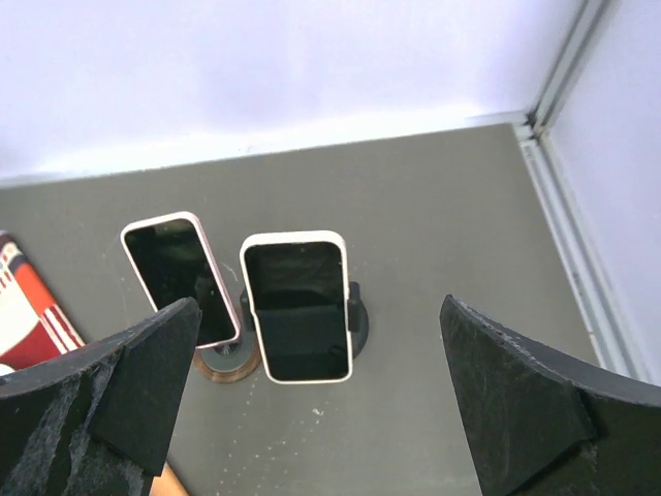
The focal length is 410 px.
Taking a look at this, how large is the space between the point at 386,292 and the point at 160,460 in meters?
0.426

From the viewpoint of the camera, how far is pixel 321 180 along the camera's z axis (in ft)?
2.016

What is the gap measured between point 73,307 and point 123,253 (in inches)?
3.83

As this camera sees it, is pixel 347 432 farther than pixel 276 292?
Yes

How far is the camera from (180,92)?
571 millimetres

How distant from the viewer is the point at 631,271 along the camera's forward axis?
0.480 m

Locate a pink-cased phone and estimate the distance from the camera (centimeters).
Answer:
(178, 277), 39.8 centimeters

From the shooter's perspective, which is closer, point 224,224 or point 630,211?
point 630,211

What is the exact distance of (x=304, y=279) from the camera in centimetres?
30.1

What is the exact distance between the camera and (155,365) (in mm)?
109

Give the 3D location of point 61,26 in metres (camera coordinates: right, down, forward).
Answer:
(-0.322, -0.269, 0.479)

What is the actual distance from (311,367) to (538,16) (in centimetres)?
51.5

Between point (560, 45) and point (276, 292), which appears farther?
point (560, 45)

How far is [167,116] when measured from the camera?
1.987 feet

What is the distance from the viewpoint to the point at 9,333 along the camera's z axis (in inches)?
21.45

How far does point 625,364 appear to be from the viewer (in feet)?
1.498

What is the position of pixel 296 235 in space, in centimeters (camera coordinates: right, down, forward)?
(-2.3, -1.1, 28.1)

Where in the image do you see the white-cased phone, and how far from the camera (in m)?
[301,305], 0.316 m

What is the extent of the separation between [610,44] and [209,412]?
64.5 centimetres
